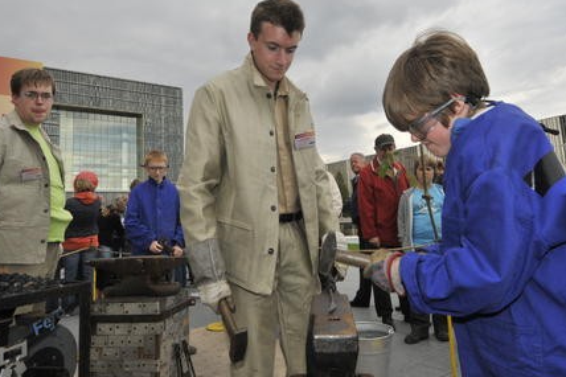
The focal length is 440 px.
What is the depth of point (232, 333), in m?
1.640
